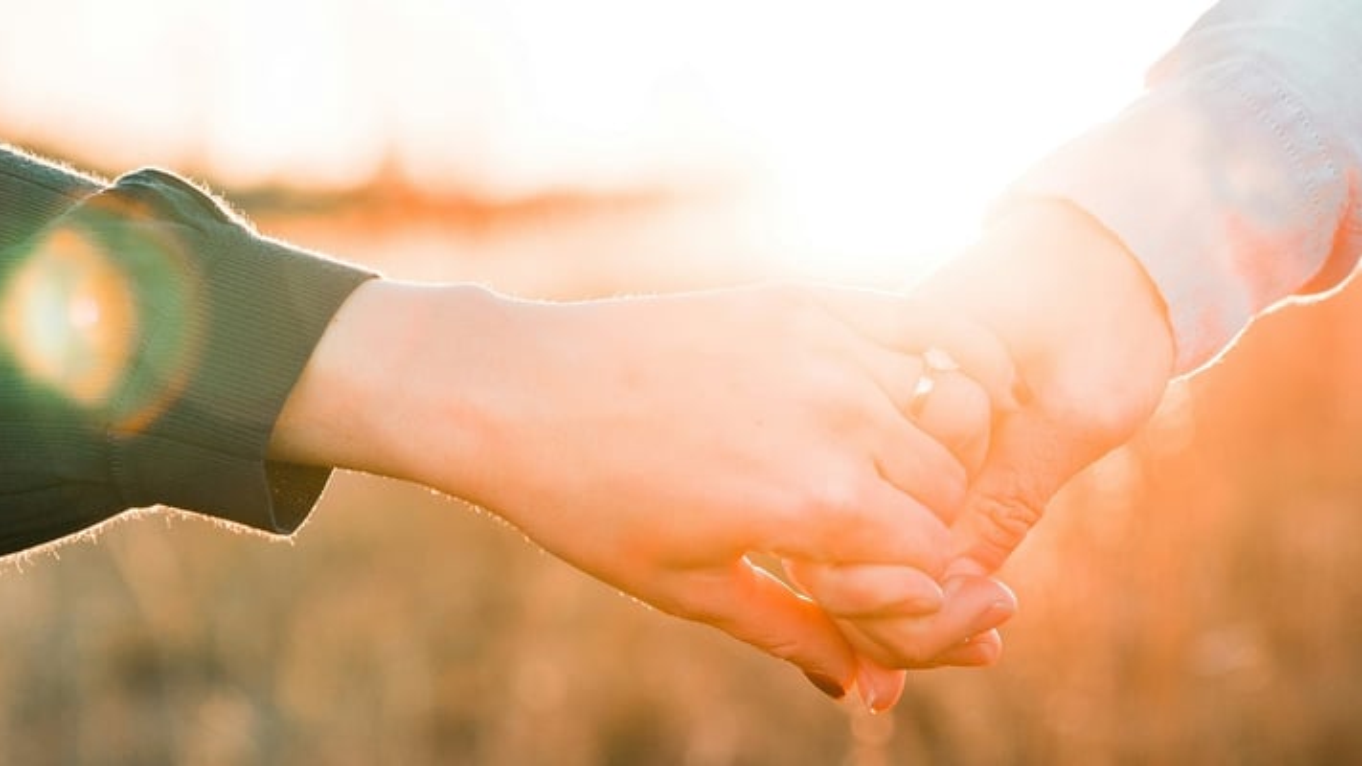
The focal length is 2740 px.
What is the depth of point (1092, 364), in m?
0.77
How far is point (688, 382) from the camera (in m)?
0.70
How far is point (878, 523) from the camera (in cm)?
73.9
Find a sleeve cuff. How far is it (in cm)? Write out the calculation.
Position in the image: (209, 353)
Edges: (181, 179), (238, 521)
Apparent size = √((238 - 181)² + (521 - 179)²) = 347 px
True size ≈ 8.0 cm
Depth = focal length · true size / apparent size = 2740 · 8.0 / 347 = 63.2 cm
